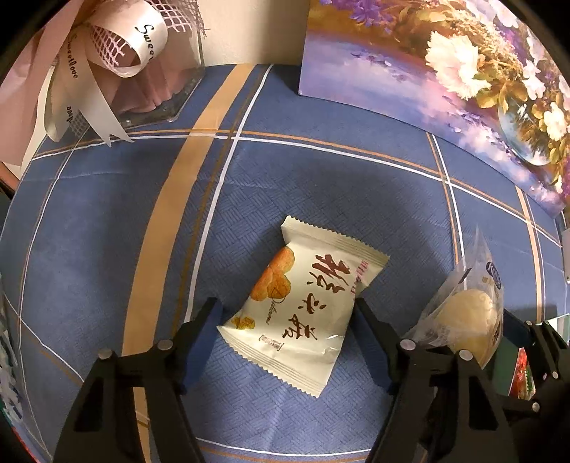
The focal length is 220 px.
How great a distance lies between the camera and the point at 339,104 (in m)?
0.18

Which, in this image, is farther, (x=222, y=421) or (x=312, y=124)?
(x=312, y=124)

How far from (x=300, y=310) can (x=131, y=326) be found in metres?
0.11

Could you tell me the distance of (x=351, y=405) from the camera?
0.329 ft

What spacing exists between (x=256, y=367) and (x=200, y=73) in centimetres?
29.7

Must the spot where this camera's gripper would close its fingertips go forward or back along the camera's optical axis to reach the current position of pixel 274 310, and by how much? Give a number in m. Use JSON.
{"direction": "back", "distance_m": 0.027}

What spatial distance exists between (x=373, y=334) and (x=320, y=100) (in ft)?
0.68

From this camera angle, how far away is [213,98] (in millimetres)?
178

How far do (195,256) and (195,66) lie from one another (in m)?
0.22

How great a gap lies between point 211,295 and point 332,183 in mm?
108

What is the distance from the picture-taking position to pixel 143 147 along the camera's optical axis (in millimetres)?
154

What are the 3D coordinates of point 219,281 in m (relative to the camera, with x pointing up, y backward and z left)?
(-0.022, -0.122, 0.037)

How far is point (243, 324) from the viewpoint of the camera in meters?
0.10

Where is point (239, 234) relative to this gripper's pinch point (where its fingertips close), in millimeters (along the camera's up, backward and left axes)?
(41, -1, 27)

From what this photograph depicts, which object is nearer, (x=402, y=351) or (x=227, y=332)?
(x=402, y=351)

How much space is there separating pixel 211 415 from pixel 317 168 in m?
0.18

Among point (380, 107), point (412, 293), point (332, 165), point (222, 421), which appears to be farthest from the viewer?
point (380, 107)

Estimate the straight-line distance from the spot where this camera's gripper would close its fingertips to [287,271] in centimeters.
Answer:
2.9

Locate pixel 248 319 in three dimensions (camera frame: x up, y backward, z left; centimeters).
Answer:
(-3.7, -10.2, 1.8)

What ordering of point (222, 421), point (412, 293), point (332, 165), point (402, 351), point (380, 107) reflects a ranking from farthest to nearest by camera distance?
point (380, 107) > point (332, 165) > point (412, 293) > point (222, 421) > point (402, 351)

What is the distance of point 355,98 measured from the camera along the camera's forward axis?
0.17 meters

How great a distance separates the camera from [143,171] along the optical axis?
0.477 feet

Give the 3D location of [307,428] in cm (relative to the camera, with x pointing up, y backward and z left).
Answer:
(-10.9, -9.5, -1.4)

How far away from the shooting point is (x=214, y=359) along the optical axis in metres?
0.11

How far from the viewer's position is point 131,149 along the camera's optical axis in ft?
0.50

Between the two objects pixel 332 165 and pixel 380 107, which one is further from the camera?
pixel 380 107

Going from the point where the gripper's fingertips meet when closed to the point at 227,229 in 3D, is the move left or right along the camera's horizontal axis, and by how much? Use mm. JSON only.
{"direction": "left", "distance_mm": 35}
